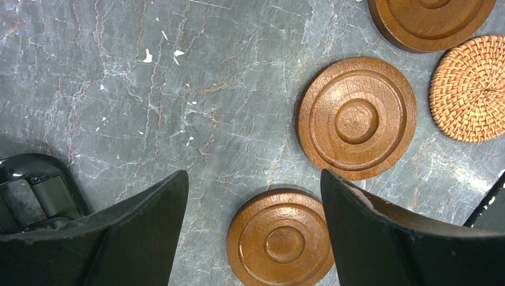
I need to center on the brown wooden coaster at x=425, y=26. Shift left or right? Use a full sentence. For alignment with the brown wooden coaster at x=425, y=26, the direction of travel is right.
how far forward must the claw go to be level with the brown wooden coaster at x=425, y=26
[centimetres] Use a full sentence. The gripper's remaining advance to be level with the brown wooden coaster at x=425, y=26 is 13.3 cm.
